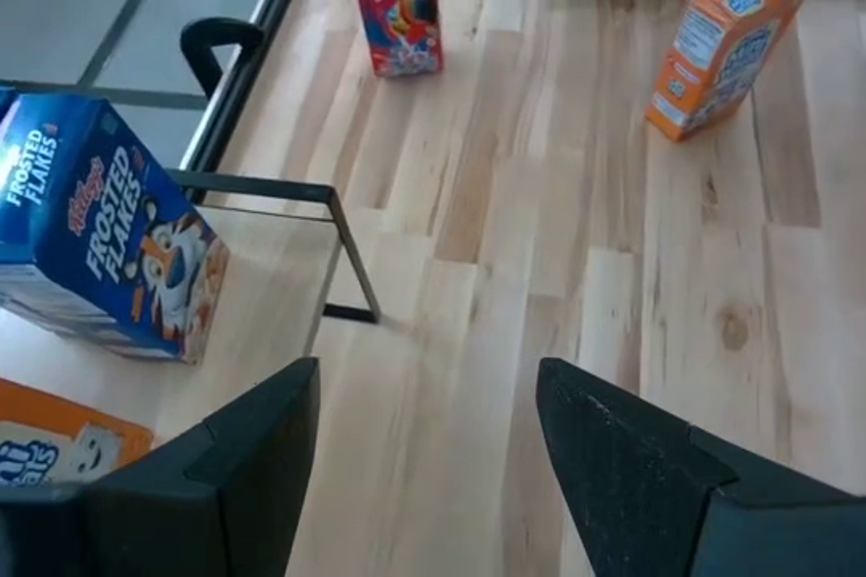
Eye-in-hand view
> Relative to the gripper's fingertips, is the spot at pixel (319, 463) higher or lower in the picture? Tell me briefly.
The spot at pixel (319, 463) is lower in the picture.
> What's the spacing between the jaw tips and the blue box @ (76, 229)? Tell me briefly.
About 15.4 cm straight-line.
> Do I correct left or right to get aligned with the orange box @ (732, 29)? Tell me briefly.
Right, no doubt.
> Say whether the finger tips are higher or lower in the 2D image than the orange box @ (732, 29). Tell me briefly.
In the 2D image, the finger tips appear lower than the orange box @ (732, 29).
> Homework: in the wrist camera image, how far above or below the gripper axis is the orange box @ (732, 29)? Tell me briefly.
Target offset 10.7 cm up.
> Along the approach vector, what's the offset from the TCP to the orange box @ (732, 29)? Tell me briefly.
Around 31.4 cm forward.
